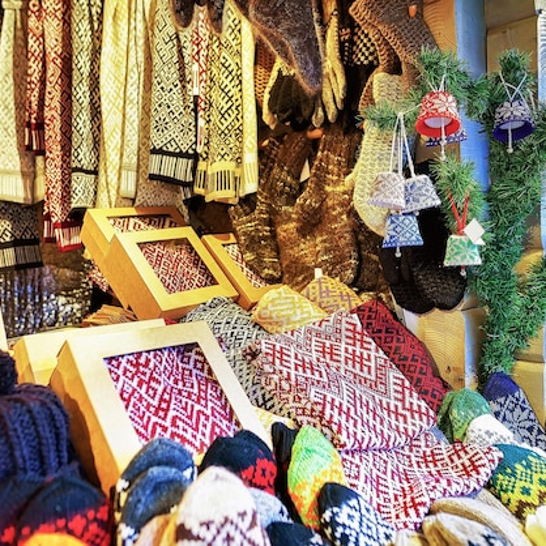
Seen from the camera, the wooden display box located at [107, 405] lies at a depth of 1.01 m.
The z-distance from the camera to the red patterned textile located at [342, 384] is 1.26 m.
